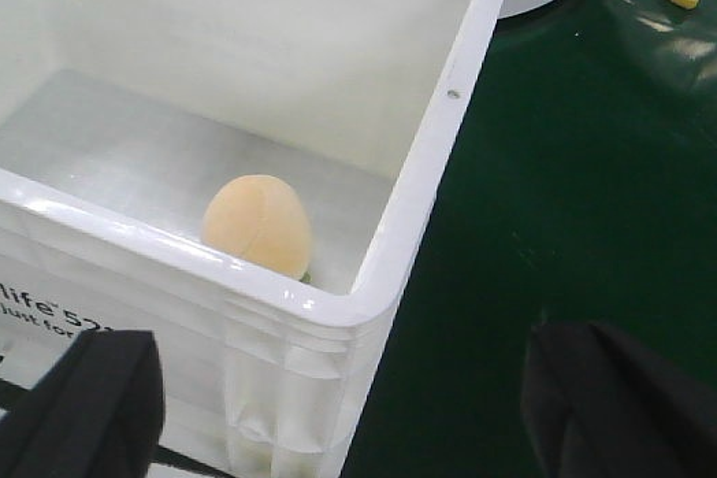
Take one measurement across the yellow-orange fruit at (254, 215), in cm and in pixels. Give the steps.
True size ≈ 6.8 cm
Edge pixels: (212, 200), (310, 237)
Apparent size = √((310 − 212)² + (237 − 200)²) = 105 px
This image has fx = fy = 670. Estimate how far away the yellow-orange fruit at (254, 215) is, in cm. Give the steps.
Depth = focal length × true size ÷ apparent size = 670 × 6.8 ÷ 105 = 43.4 cm
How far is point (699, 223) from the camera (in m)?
0.551
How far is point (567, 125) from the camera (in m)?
0.633
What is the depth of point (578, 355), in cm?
10.2
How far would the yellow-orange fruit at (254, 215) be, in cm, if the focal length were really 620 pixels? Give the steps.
Depth = focal length × true size ÷ apparent size = 620 × 6.8 ÷ 105 = 40.2 cm
